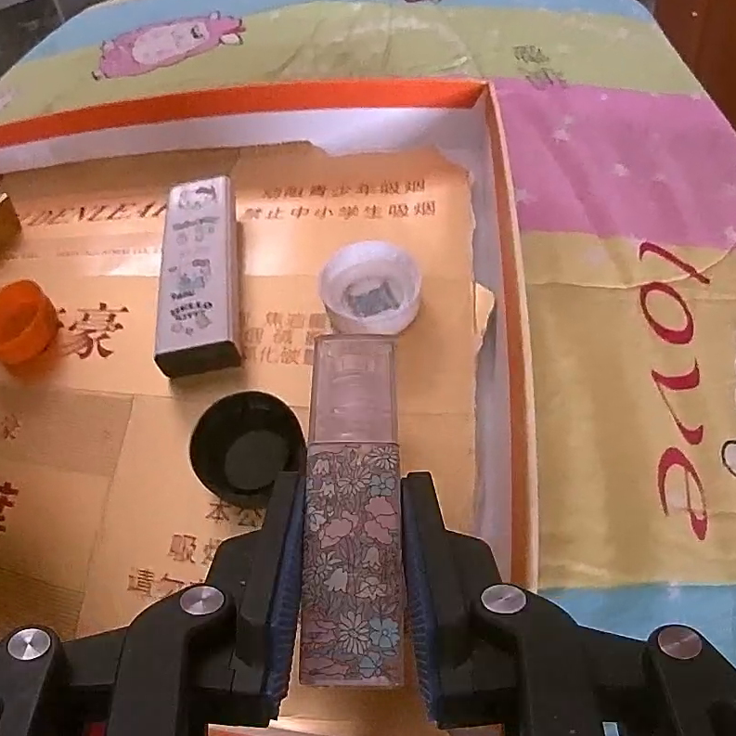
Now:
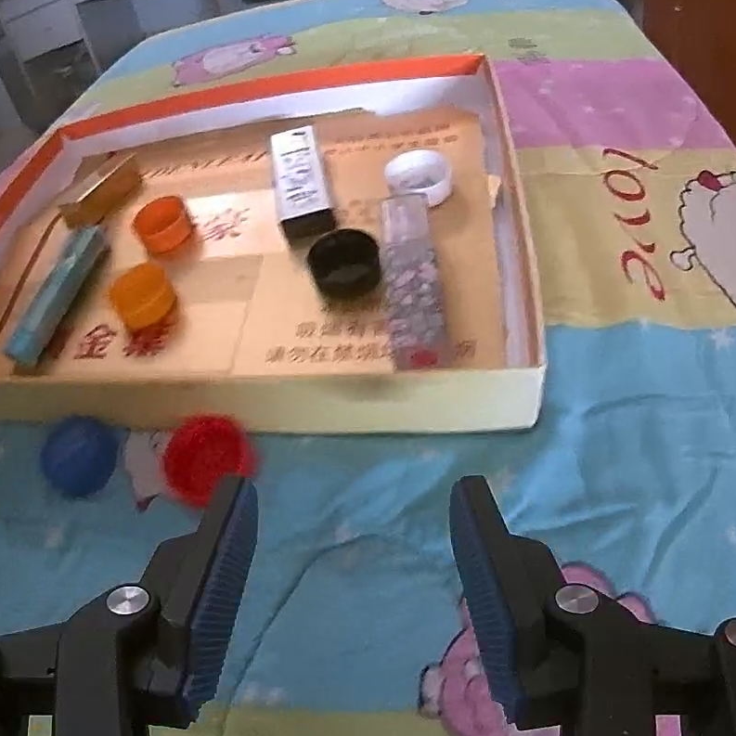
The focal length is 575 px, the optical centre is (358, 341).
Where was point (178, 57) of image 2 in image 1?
[111, 36]
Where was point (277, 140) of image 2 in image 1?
[177, 198]
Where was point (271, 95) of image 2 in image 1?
[193, 116]
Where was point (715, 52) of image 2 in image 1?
[735, 70]
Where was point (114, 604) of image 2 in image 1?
on the gripper
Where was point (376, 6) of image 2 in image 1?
out of view
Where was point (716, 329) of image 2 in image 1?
out of view
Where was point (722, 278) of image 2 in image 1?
out of view
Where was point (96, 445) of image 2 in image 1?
out of view
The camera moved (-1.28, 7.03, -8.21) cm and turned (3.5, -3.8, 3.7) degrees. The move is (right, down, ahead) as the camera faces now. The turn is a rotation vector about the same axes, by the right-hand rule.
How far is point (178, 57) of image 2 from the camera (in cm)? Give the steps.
In image 1: (111, 36)
Lens distortion: too large to triangulate
Depth by eye ≈ 50.6 cm
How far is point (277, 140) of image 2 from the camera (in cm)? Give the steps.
In image 1: (177, 198)
Lens distortion: too large to triangulate
Depth by eye ≈ 28.9 cm
